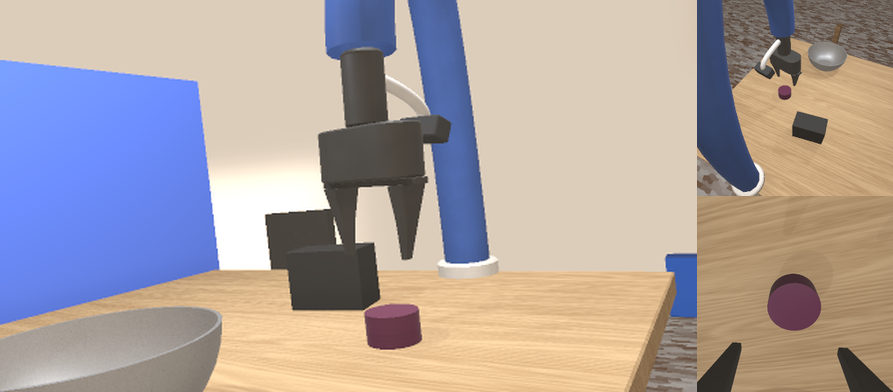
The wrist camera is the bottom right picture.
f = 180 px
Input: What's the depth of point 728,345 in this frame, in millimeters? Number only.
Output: 232
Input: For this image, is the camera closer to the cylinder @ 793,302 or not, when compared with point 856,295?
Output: yes
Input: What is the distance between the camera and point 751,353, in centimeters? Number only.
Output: 23.9
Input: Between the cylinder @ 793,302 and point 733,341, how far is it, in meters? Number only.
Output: 0.107
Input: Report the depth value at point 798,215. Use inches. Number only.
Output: 6.9
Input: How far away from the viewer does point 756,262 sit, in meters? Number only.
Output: 0.190
